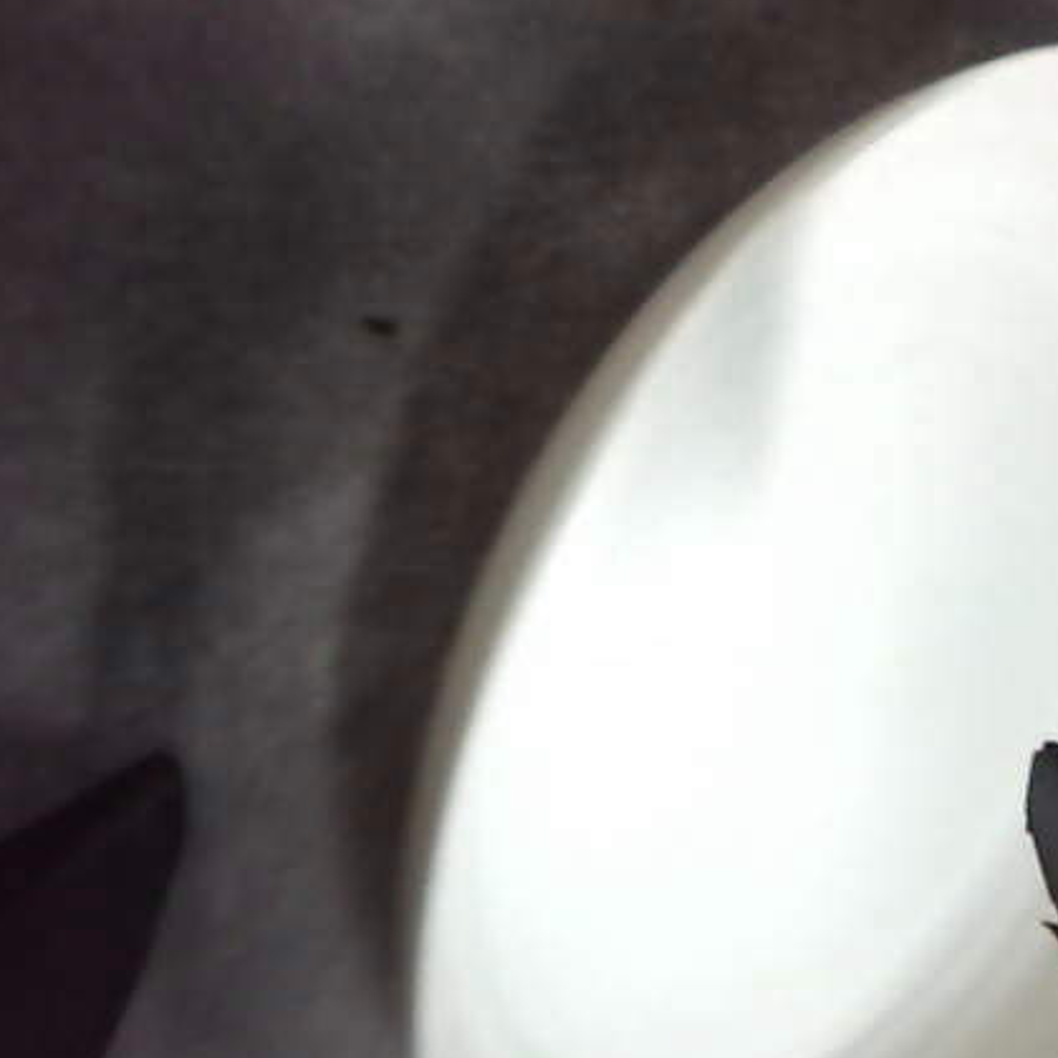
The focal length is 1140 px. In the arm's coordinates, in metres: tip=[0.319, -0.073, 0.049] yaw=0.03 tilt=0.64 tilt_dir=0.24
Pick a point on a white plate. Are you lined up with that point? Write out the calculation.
White plate: at (895, 630)
Spot straight below the gripper: (479, 694)
Gap right in the picture ≈ 0.082 m
Gap up in the picture ≈ -0.009 m, after correcting for the viewing angle (in raw pixels, the point is above the landing spot)
Picture right, in the arm's axes = (cos(yaw), sin(yaw)) = (cos(0.03), sin(0.03)) = (1.000, 0.030)
Picture up, in the arm's axes = (-sin(yaw), cos(yaw)) = (-0.030, 1.000)
Move = gap right × picture right + gap up × picture up = 0.082 × (1.000, 0.030) + (-0.009) × (-0.030, 1.000) = (0.082, -0.007) m
Target = tip + move = (0.319, -0.073) + (0.082, -0.007) = (0.401, -0.080) m
Distance to move = √(0.082² + (-0.007)²) = 0.082 m
Lined up (within 0.02 m)? 0.082 ≥ 0.02, so no
